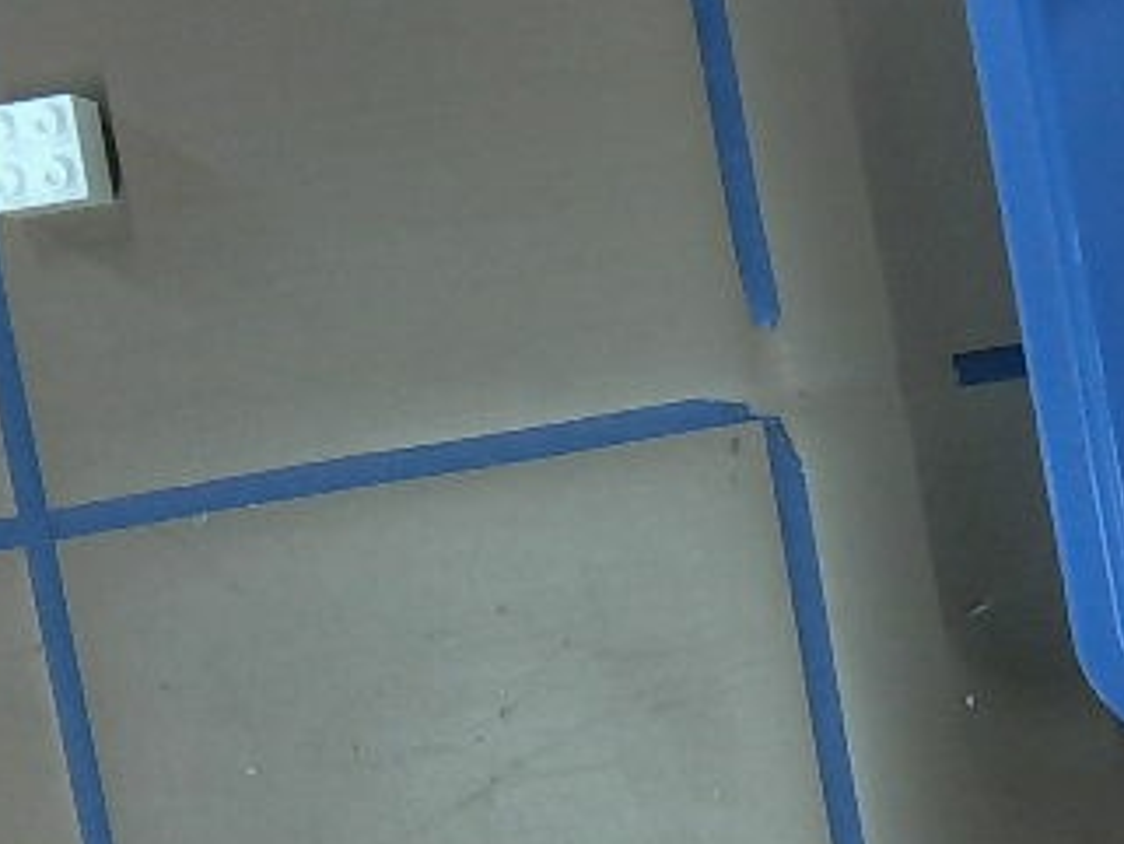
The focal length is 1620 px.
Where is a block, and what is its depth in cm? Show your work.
Pixel: (47, 159)
Endpoints: (34, 98), (51, 212)
Size in pixels = √((51 - 34)² + (212 - 98)²) = 115 px
Physical size ≈ 3.5 cm
Depth = focal length · physical size / size in pixels = 1620 · 3.5 / 115 = 49.3 cm
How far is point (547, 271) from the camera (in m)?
0.510
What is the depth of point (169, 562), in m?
0.524
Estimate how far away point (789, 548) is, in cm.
51.2
